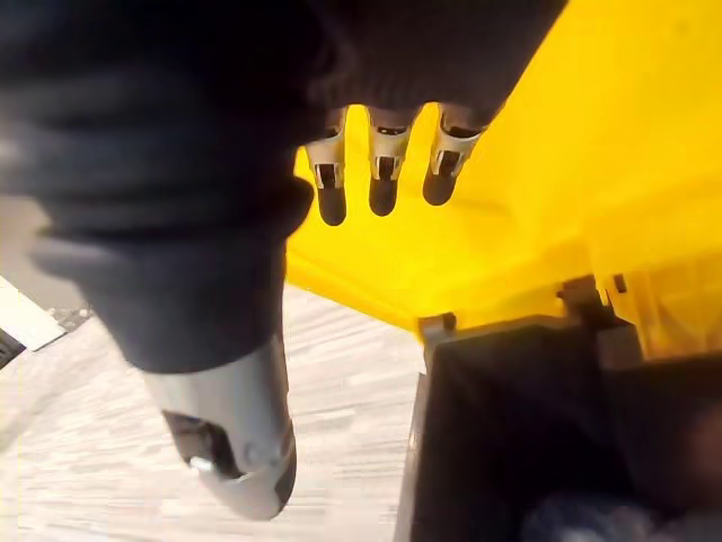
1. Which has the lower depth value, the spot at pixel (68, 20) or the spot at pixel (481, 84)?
the spot at pixel (68, 20)
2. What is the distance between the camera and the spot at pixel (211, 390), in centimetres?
6.1 centimeters
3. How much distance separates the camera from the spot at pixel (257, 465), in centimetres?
7.5 centimeters
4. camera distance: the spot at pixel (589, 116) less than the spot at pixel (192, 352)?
no
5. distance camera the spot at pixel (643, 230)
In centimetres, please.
19.7 centimeters
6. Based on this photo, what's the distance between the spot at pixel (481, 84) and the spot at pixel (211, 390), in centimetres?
8.1 centimeters
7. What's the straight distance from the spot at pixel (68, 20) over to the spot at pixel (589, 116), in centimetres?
20.2 centimeters
